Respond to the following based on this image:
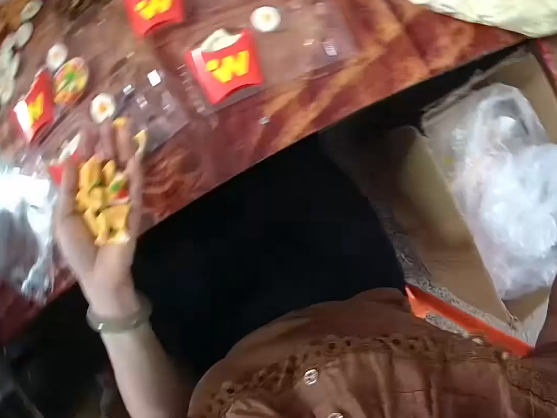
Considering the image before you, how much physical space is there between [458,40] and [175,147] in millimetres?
417

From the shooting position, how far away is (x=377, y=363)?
19.4cm

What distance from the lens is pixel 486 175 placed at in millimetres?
623

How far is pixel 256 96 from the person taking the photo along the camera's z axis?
0.355m

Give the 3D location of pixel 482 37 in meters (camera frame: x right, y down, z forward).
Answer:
(0.303, -0.274, 0.370)

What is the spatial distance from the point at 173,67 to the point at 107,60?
0.100 metres

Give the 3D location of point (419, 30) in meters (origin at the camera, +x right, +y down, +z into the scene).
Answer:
(0.183, -0.251, 0.361)

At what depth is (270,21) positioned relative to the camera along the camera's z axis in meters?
0.332

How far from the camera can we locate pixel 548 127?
0.679 metres

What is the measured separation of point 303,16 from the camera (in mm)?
346

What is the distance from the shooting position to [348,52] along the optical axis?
35.5cm

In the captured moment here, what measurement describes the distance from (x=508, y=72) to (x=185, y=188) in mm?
934

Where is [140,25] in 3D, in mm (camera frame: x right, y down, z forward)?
(-192, -220, 330)

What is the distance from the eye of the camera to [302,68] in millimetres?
354

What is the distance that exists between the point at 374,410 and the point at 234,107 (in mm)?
322

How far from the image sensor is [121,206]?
0.803ft
